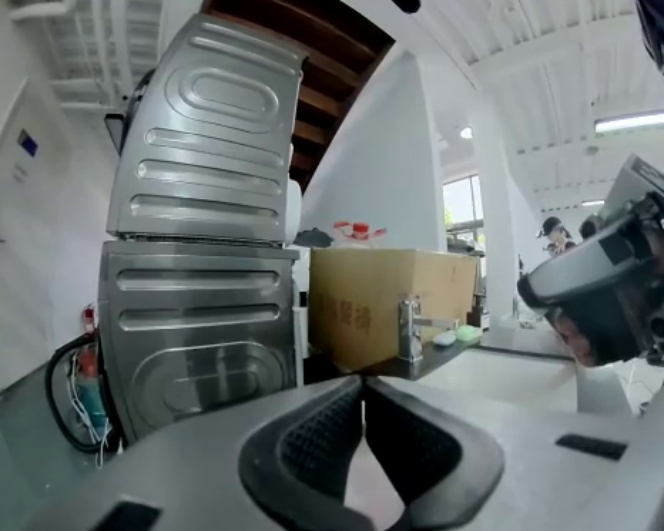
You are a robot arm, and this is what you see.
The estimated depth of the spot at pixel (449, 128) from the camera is 2.398 m.
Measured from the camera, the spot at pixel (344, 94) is 1.488 m away.
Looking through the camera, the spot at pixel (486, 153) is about 1.481 m away.
